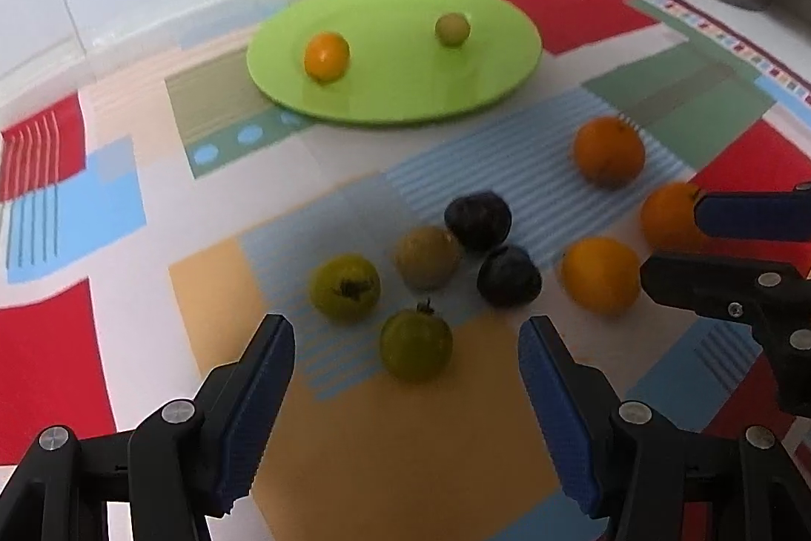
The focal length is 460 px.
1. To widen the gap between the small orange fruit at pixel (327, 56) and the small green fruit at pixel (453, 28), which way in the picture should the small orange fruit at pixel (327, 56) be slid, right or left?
left
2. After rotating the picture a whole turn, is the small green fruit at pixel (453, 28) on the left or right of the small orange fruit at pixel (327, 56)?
right
